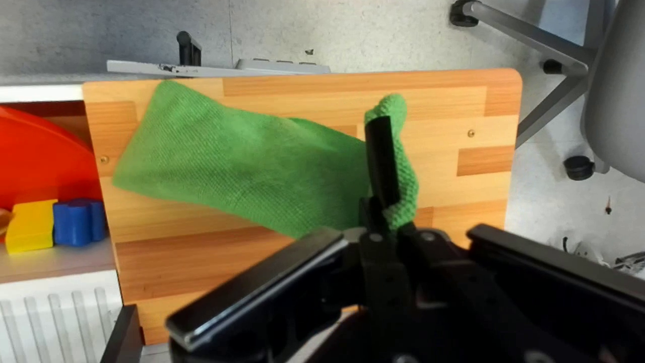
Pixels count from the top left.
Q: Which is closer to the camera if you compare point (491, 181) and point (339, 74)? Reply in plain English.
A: In this photo, of point (491, 181) and point (339, 74), the one closer to the camera is point (339, 74).
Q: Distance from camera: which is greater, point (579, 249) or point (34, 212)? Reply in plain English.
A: Between point (579, 249) and point (34, 212), the object deeper in the scene is point (579, 249).
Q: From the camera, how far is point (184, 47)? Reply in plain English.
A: From the lens, point (184, 47) is about 17.2 inches away.
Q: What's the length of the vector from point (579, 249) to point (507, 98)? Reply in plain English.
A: A straight line from point (579, 249) to point (507, 98) would be 44.7 inches long.
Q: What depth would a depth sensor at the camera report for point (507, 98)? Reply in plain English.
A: The distance from the camera to point (507, 98) is 14.6 inches.
